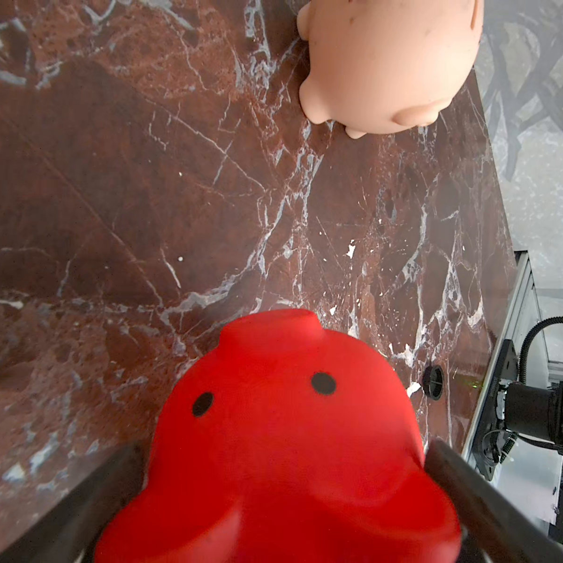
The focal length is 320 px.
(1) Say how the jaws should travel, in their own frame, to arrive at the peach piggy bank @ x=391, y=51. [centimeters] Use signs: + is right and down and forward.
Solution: 5.9, -11.4, 13.9
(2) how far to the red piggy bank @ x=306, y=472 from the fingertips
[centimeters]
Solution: 2.0
